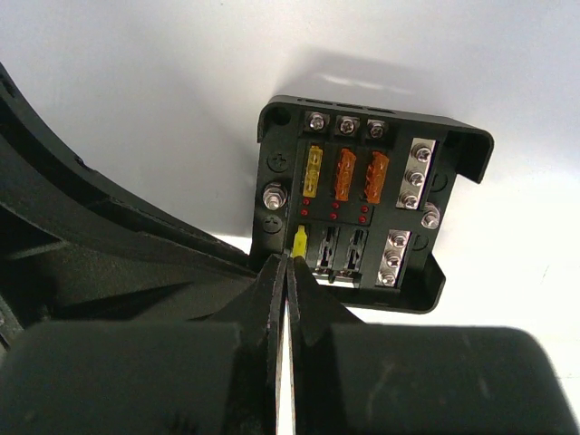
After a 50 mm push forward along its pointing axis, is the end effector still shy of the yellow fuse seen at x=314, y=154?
No
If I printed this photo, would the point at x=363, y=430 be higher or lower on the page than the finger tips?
Lower
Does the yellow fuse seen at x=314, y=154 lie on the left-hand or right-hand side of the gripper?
Right
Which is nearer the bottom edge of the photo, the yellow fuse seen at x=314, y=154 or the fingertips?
The fingertips
